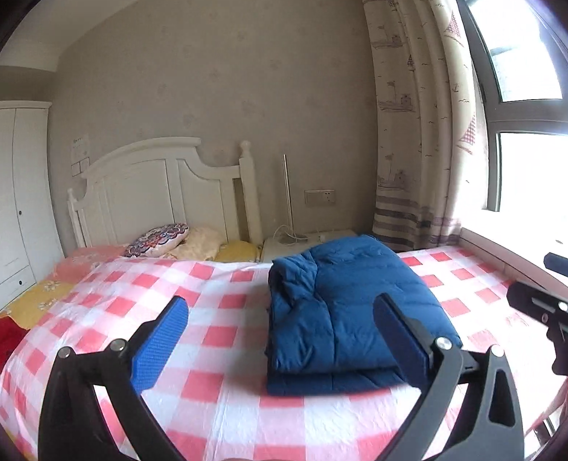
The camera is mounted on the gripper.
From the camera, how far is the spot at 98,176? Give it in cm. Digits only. 115.5
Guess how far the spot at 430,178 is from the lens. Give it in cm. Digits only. 71.2
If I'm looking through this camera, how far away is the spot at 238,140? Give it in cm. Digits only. 116.9
